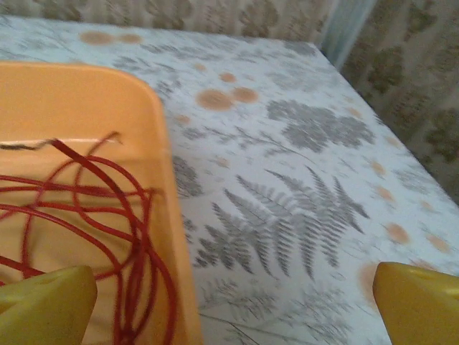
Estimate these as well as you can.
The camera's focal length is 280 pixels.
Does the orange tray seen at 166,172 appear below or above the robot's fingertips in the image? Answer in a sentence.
The orange tray seen at 166,172 appears above the robot's fingertips in the image.
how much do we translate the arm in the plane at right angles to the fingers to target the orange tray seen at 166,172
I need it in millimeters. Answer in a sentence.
Slide 34 mm to the left and 10 mm up.
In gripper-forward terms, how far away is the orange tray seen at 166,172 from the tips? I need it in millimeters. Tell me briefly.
Close to 62 mm.
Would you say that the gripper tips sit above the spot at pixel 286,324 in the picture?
Yes.
